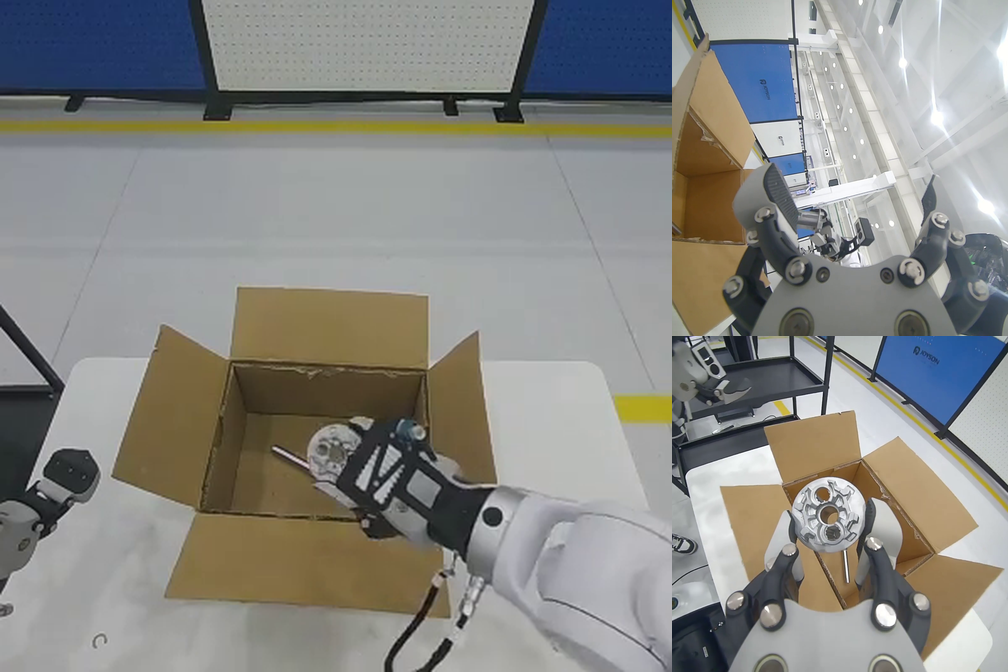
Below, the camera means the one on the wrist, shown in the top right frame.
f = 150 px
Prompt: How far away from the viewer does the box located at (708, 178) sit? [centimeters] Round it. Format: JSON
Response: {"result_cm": 48}

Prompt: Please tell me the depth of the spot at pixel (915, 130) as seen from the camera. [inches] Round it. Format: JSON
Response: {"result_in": 184}

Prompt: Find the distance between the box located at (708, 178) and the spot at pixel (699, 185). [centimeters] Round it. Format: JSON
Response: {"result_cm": 3}

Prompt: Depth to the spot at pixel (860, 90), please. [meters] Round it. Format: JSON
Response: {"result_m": 5.77}

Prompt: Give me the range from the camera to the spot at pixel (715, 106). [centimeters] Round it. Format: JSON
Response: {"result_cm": 35}

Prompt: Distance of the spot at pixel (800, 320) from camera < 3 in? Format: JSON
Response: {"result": true}

